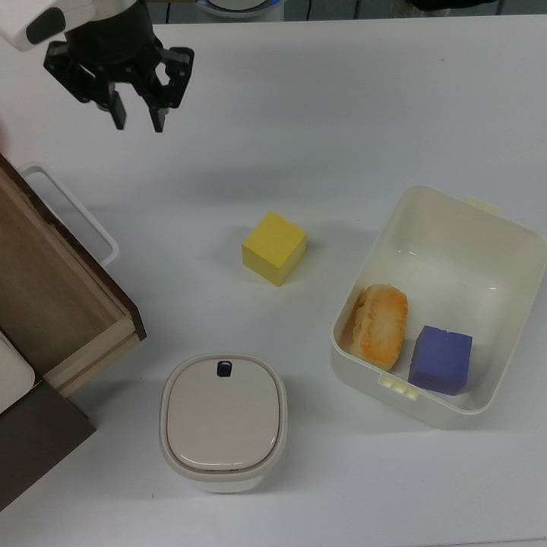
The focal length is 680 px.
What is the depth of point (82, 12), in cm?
50.7
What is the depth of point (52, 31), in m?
0.507
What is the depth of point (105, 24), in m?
0.537
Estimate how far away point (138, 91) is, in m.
0.634
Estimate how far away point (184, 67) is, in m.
0.610
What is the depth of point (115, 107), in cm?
67.8
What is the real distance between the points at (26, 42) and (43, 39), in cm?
1.3
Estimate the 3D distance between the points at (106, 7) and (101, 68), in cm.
9.9
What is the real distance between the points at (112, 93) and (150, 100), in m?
0.045
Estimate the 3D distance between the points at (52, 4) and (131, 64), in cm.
11.9
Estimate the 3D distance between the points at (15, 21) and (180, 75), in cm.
15.9
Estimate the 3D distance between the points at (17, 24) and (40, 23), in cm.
1.6
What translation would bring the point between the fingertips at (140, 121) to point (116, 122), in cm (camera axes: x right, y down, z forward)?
-2.1, 0.4, -1.4
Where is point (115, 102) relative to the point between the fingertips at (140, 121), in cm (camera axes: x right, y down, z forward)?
-1.8, -1.3, -3.0
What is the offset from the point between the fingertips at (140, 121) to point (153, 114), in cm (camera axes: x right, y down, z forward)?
2.0, 0.0, -3.2
